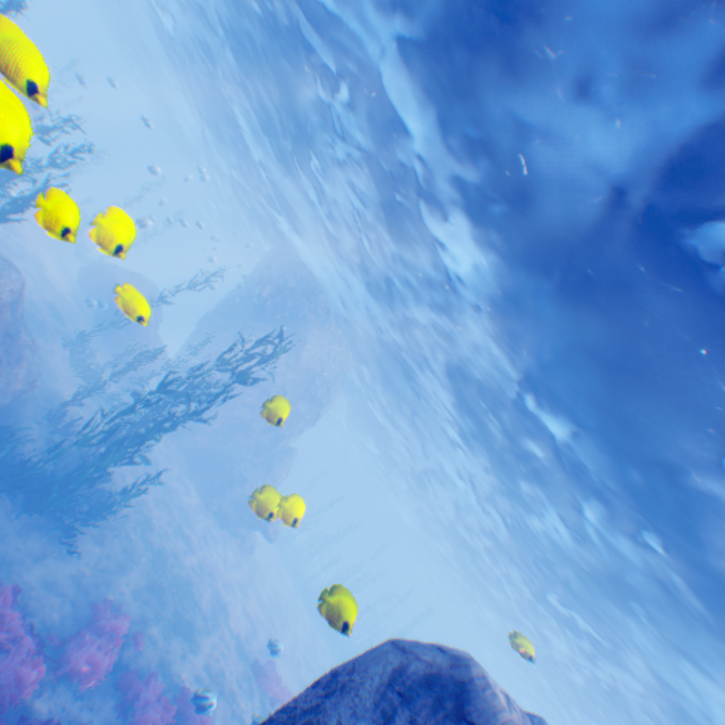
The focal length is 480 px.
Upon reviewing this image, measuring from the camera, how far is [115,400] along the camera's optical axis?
2065 cm

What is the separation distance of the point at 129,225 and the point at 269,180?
2312 cm

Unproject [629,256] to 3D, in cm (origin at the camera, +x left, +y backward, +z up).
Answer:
(-480, -876, 193)

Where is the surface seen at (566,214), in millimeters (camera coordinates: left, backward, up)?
(-3994, -9441, 2916)

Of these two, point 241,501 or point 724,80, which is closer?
point 724,80

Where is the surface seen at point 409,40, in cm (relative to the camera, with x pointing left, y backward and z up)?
(-102, -1043, 717)

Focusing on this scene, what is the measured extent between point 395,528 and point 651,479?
68.5 m

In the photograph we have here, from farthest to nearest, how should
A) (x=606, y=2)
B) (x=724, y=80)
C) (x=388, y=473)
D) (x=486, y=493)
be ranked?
(x=388, y=473)
(x=486, y=493)
(x=606, y=2)
(x=724, y=80)

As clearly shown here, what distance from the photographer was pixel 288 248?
106 ft

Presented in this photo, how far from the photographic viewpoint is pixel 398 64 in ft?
36.7

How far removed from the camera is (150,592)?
15497 mm

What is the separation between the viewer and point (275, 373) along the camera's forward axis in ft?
98.5

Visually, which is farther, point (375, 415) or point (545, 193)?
point (375, 415)

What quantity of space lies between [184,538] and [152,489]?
100 inches

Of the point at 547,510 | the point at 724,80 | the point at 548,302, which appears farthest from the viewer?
the point at 547,510

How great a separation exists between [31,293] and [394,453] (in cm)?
2896

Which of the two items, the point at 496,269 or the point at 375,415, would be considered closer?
the point at 496,269

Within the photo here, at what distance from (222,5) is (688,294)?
20054 millimetres

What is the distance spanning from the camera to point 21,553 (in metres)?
12.1

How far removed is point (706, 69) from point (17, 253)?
983 inches

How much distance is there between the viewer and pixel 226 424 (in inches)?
1198

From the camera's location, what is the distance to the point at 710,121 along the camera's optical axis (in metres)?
6.41

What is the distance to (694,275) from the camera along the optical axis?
790 cm
